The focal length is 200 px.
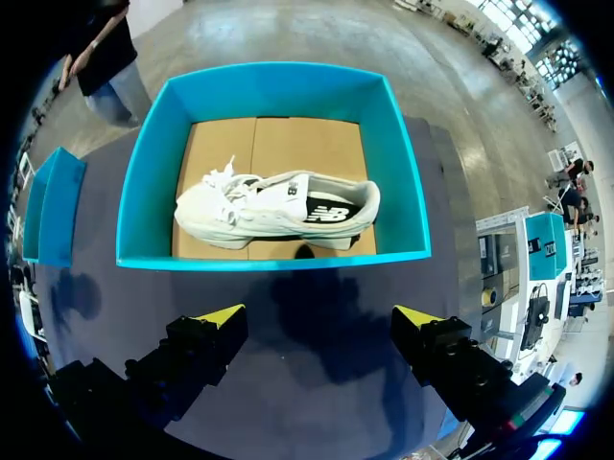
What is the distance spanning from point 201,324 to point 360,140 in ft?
1.280

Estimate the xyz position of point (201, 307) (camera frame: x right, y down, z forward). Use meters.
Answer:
(-0.195, 0.118, 0.276)

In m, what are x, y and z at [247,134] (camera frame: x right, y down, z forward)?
(-0.135, -0.188, 0.324)

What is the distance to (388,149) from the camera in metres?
0.272

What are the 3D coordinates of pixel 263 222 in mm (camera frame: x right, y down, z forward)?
(-62, -14, 214)

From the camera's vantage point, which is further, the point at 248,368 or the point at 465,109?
the point at 465,109

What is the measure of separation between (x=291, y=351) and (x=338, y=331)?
0.086 m

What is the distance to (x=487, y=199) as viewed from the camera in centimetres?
149.7

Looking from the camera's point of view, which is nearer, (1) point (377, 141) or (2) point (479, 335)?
(1) point (377, 141)

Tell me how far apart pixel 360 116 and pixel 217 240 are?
0.340 metres

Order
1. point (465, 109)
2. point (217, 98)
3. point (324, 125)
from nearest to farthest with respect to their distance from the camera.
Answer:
1. point (217, 98)
2. point (324, 125)
3. point (465, 109)

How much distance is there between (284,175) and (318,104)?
19.9 centimetres

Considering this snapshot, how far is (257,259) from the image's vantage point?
0.984ft

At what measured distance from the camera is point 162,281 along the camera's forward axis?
267 millimetres

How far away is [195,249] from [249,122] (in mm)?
255

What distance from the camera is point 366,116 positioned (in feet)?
1.073

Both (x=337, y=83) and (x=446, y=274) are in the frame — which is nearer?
(x=337, y=83)

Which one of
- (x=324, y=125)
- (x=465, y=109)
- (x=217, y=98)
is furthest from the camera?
(x=465, y=109)

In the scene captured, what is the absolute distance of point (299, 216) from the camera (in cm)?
20.5

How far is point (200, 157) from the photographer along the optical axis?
30.2cm

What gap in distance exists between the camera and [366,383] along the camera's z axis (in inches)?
11.90

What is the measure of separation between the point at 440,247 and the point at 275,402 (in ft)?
1.463

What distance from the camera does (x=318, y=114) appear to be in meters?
0.342
